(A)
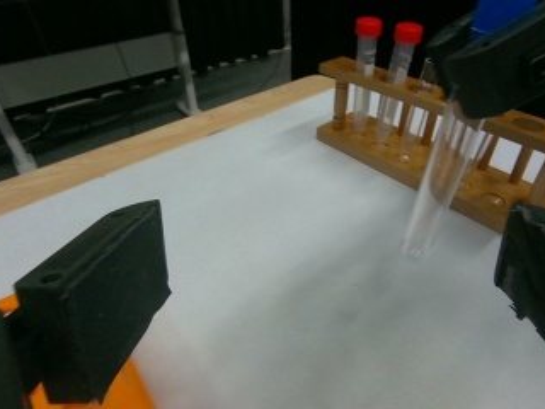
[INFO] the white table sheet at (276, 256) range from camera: 28.3 centimetres.
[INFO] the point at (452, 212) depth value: 31.2 centimetres.
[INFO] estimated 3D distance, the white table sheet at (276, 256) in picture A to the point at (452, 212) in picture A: 15.9 centimetres.
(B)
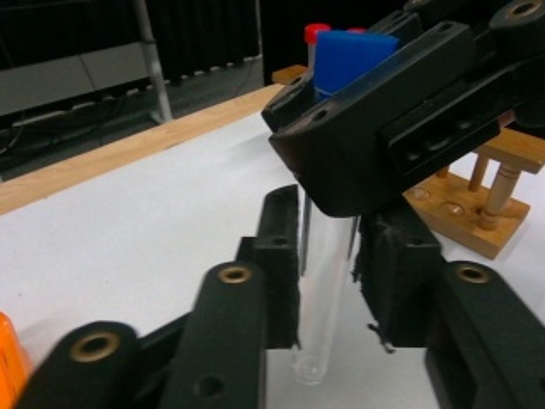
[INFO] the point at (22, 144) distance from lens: 174.6 centimetres.
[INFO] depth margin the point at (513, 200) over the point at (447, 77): 23.6 centimetres.
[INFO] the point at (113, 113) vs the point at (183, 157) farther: The point at (113, 113).
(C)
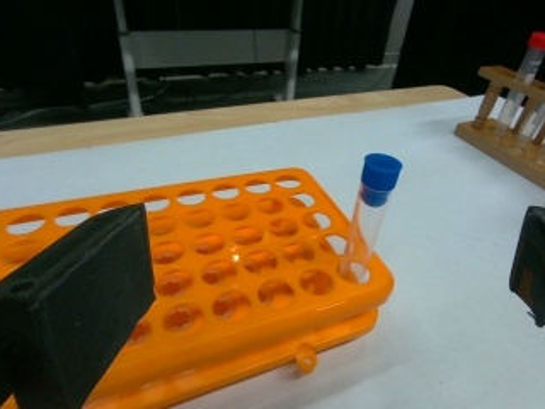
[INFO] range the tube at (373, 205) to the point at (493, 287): 16.1 centimetres.
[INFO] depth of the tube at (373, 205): 16.4 centimetres.
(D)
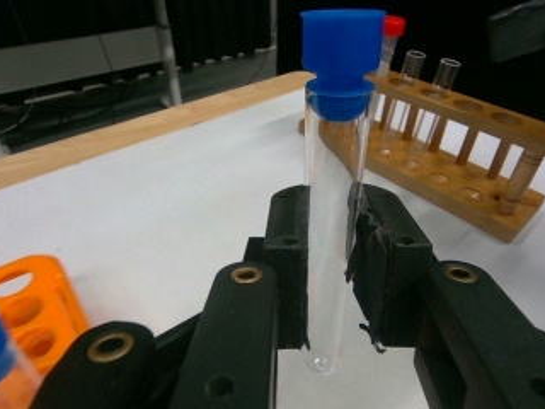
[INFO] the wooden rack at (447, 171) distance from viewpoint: 33.4 centimetres.
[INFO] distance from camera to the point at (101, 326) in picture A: 7.3 centimetres.
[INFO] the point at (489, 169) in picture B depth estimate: 36.0 centimetres.
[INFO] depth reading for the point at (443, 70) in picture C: 126.5 centimetres.
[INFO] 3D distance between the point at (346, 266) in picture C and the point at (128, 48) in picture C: 159.2 centimetres.
